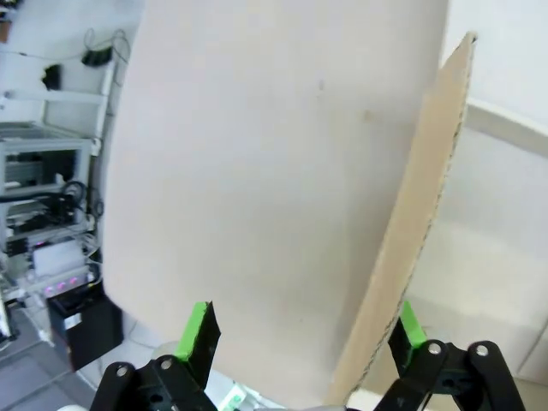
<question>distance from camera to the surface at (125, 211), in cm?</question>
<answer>46.3 centimeters</answer>
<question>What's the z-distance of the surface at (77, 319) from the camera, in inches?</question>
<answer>57.7 inches</answer>
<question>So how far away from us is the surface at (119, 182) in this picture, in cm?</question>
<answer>46.0 centimeters</answer>
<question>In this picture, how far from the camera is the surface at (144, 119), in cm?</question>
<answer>42.0 centimeters</answer>
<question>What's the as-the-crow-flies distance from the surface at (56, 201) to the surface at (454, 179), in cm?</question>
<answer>198.9 centimeters</answer>
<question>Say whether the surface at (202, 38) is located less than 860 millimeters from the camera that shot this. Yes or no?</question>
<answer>yes</answer>
